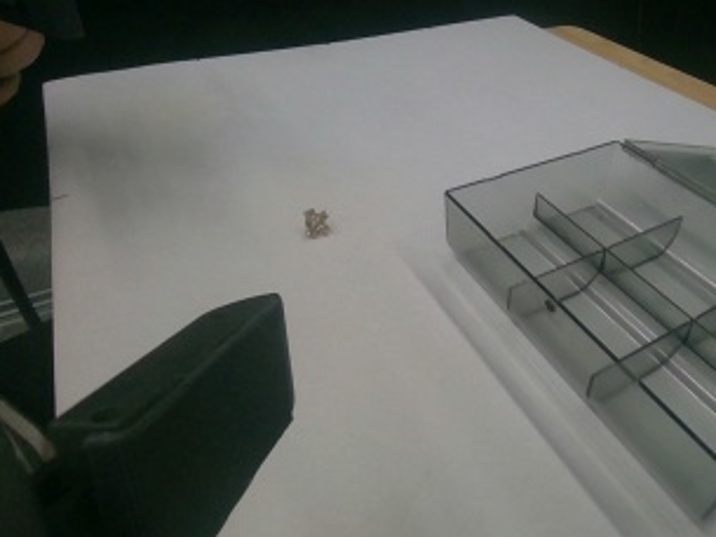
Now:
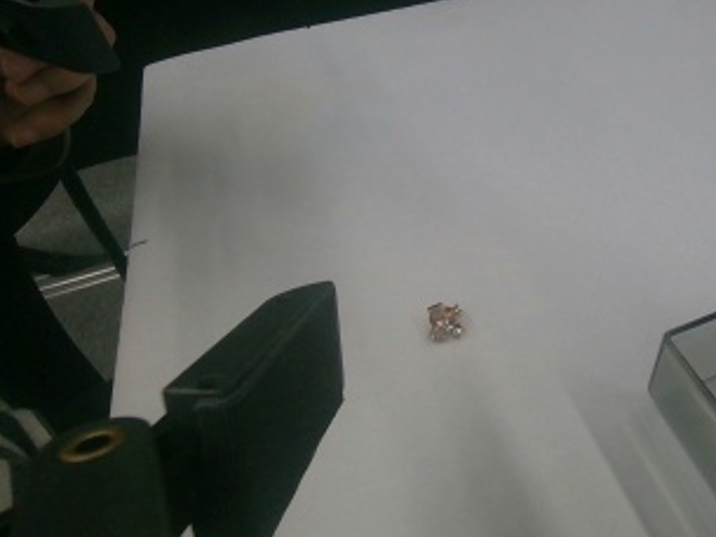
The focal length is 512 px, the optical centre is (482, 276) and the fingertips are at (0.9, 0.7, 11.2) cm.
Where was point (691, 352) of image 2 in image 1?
[465, 201]
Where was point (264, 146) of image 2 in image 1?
[166, 134]
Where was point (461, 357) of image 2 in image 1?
[328, 245]
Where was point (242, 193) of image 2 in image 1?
[151, 163]
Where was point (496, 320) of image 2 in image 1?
[352, 220]
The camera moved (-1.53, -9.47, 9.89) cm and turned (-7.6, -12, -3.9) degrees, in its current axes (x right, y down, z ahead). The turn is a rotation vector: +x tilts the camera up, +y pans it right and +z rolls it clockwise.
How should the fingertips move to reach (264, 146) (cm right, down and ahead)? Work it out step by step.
Match in image 1: (166, 134)
Lens distortion: small
Without the rotation = (166, 134) rotated by (7.6, 12, 3.9) degrees = (300, 59)
Shift in y = 59 − 146 = -87 px
Pixels from centre = 59 − 276 = -217 px
Depth = (focal length × move down − pixels from centre × move ahead) / shift = (512 × (-9.47) − (-217) × 9.89) / (-87) = (-4848.64 − (-2146.13)) / (-87) = -2702.51 / (-87) = 31.1 cm
Right of the camera = (x − centre x) × depth / focal length = (264 − 482) × 31.1 / 512 = -13.2 cm
Down from the camera = (y − centre y) × depth / focal length = (146 − 276) × 31.1 / 512 = -7.9 cm
From the fingertips = (right, down, depth) − fingertips = (-13.2, -7.9, 31.1) − (0.9, 0.7, 11.2) = (-14.1, -8.6, 19.9) cm
Between the fingers? no
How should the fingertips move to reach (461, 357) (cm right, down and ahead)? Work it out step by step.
Match in image 1: (328, 245)
Lens distortion: small
Without the rotation = (328, 245) rotated by (7.6, 12, 3.9) degrees = (443, 172)
Shift in y = 172 − 357 = -185 px
Pixels from centre = 172 − 276 = -104 px
Depth = (focal length × move down − pixels from centre × move ahead) / shift = (512 × (-9.47) − (-104) × 9.89) / (-185) = (-4848.64 − (-1028.56)) / (-185) = -3820.08 / (-185) = 20.6 cm
Right of the camera = (x − centre x) × depth / focal length = (461 − 482) × 20.6 / 512 = -0.8 cm
Down from the camera = (y − centre y) × depth / focal length = (357 − 276) × 20.6 / 512 = 3.3 cm
From the fingertips = (right, down, depth) − fingertips = (-0.8, 3.3, 20.6) − (0.9, 0.7, 11.2) = (-1.7, 2.6, 9.4) cm
Between the fingers? no
